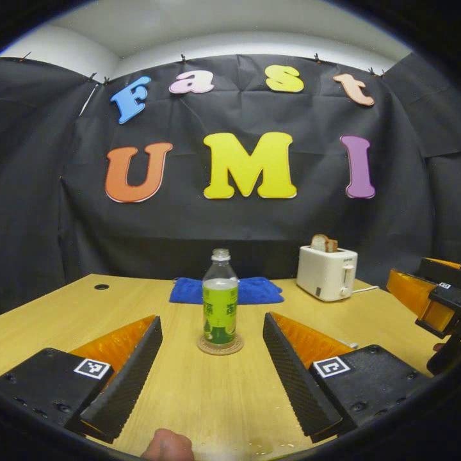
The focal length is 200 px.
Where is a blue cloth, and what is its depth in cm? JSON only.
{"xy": [258, 292], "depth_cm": 54.9}
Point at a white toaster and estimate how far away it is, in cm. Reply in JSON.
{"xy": [326, 269], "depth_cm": 46.6}
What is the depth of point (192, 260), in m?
0.713
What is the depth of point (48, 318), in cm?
33.0
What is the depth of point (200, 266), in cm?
71.2
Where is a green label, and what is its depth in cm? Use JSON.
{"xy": [218, 298], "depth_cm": 30.1}
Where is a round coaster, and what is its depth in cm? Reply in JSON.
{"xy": [218, 351], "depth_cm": 29.5}
